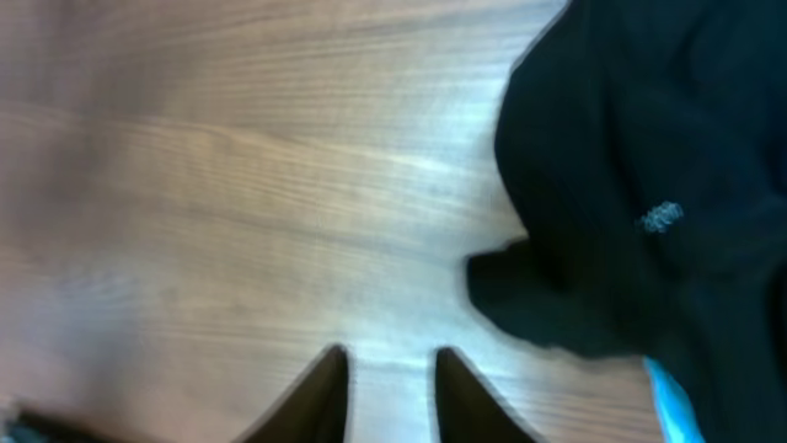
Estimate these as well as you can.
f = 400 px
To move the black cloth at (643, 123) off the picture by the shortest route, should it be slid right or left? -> Right.
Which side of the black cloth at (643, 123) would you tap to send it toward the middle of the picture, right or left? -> Right.
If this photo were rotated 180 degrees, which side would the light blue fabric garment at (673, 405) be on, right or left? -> Left.
